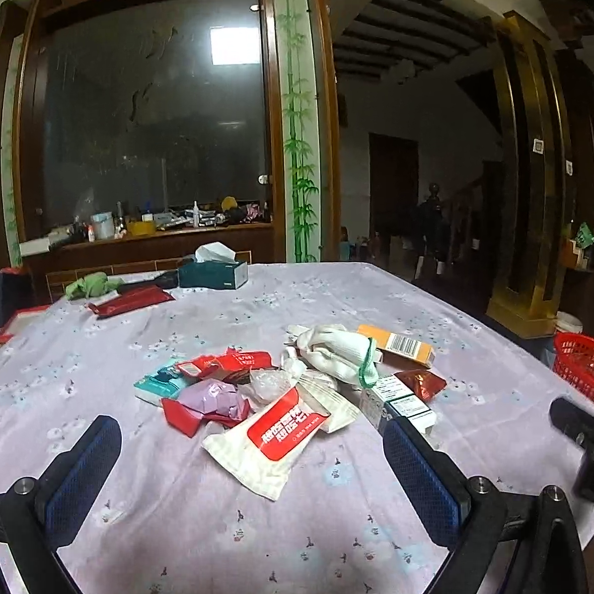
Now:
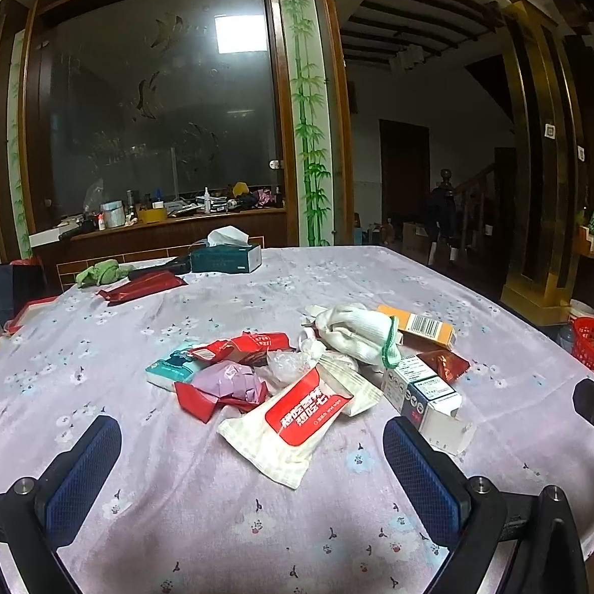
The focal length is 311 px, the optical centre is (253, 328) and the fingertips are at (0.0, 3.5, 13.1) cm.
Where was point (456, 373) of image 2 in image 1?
[433, 391]
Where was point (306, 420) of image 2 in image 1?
[286, 436]
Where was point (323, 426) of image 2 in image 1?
[302, 442]
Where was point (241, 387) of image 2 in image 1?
[224, 404]
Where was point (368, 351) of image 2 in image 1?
[346, 371]
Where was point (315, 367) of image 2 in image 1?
[295, 386]
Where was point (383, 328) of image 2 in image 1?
[361, 350]
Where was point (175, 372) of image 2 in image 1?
[162, 388]
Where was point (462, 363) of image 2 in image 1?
[439, 381]
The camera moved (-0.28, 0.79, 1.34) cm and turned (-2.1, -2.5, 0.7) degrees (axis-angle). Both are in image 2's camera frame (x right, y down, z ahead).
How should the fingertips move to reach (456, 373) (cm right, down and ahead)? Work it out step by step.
In image 1: (433, 391)
Lens distortion: too large to triangulate
Estimated depth ≈ 23.4 cm
Right of the camera ≈ 18.3 cm
Down from the camera ≈ 4.0 cm
Offset = (right, down, depth) - fingertips = (18.3, 4.0, 23.4) - (0.0, 3.5, 13.1) = (18.3, 0.5, 10.3) cm
Is that point where the fingertips would close? no
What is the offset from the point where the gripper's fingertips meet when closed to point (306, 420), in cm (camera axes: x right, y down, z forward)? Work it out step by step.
In image 1: (286, 436)
Lens distortion: small
With the camera's turn undone = (286, 436) rotated by (2.1, 2.5, -0.7) degrees = (301, 423)
Disparity in x = 301 - 306 = -5 px, too small to triangulate
Estimated depth ≈ 21.3 cm
Right of the camera ≈ 3.8 cm
Down from the camera ≈ 6.6 cm
Offset = (right, down, depth) - fingertips = (3.8, 6.6, 21.3) - (0.0, 3.5, 13.1) = (3.8, 3.1, 8.2) cm
Is that point where the fingertips would close? no
